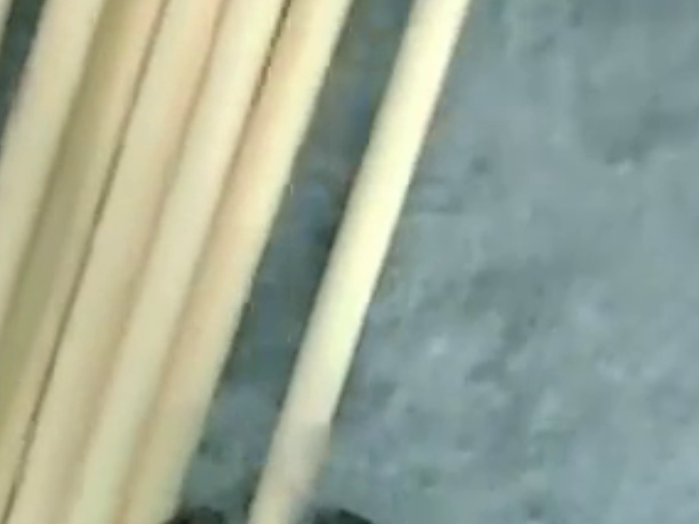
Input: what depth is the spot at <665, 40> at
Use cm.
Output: Somewhere near 12.9 centimeters.
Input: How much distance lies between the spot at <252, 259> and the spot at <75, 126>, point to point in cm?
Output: Close to 2.5 centimeters.
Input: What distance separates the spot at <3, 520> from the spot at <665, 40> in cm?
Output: Estimated: 9.4 centimeters.
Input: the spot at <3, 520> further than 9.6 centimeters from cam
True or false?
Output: True
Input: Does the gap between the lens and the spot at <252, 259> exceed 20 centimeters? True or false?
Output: False
